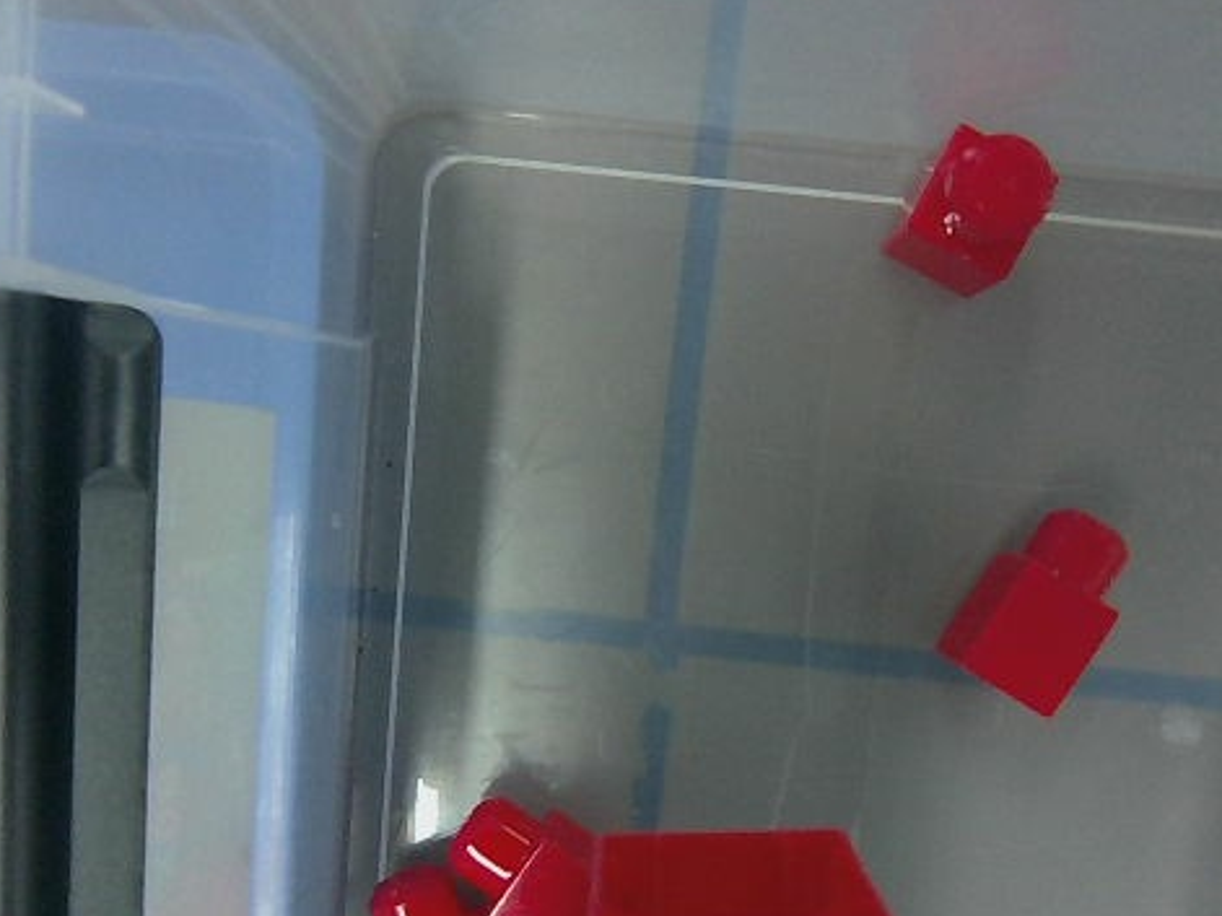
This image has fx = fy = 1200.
[request] How wide must the gripper open to fit around the red block near (1033,618)? No need to be exact. Write numbers in words.
[reply] Thirty-nine millimetres
[request] Length of the red block near (1033,618) (longest side)? No need to be exact. Write numbers in words.
[reply] Fifty-six millimetres
